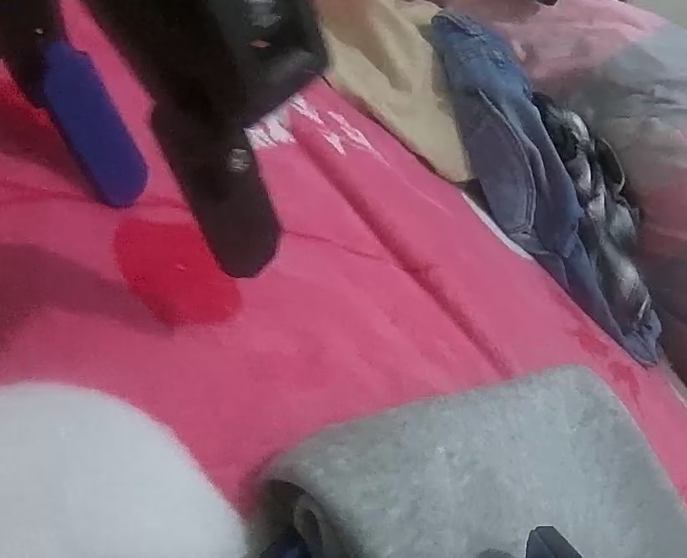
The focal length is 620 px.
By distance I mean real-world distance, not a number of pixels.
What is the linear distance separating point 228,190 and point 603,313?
20.86 inches

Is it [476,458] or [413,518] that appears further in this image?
[476,458]

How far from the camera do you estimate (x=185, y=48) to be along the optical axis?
98 mm

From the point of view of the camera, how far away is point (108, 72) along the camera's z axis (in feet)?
0.81

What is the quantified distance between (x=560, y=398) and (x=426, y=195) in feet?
0.74

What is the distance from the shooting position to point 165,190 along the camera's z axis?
0.22 metres

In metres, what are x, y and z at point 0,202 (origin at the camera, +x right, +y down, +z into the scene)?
(-0.098, -0.025, 0.161)

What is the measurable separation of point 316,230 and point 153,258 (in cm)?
9.9

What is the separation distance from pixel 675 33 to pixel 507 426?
68.8 cm

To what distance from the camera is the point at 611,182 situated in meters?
0.69

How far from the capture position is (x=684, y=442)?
1.707 ft

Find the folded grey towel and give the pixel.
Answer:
(498, 462)

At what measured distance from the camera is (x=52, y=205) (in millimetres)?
175

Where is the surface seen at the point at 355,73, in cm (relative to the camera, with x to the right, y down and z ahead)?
(0.6, -17.5, 51.5)

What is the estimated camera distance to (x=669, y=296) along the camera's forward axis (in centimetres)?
67.9

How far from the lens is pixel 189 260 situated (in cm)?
20.3

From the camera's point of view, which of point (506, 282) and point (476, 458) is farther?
point (506, 282)
